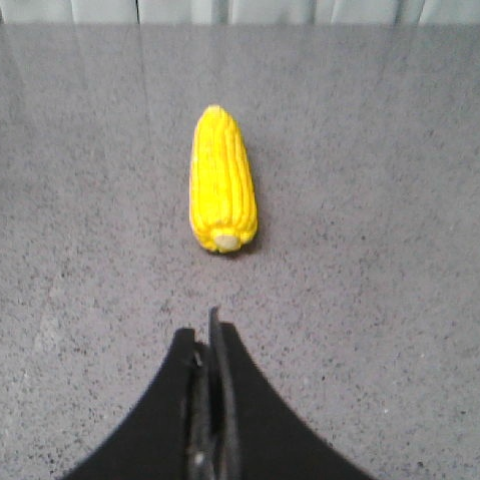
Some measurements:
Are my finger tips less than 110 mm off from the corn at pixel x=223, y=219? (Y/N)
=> N
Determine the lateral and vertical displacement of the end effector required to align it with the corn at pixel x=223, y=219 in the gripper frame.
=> right 15 mm / down 47 mm
